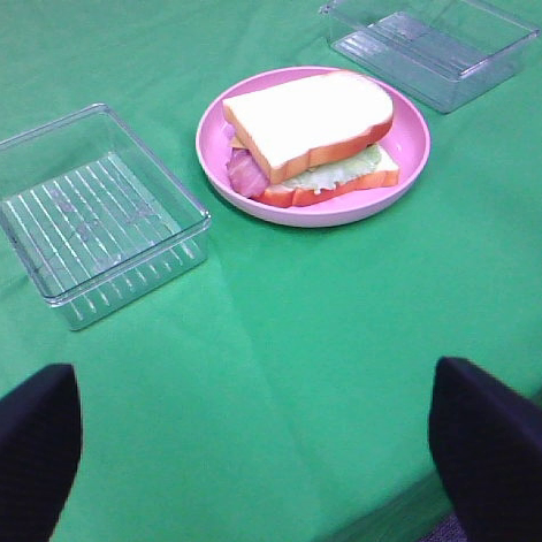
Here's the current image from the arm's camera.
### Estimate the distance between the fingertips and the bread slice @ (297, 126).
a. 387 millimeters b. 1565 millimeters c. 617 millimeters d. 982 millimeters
a

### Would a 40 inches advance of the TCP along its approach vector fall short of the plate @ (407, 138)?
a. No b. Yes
a

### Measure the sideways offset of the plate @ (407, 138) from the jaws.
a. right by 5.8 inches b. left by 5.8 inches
a

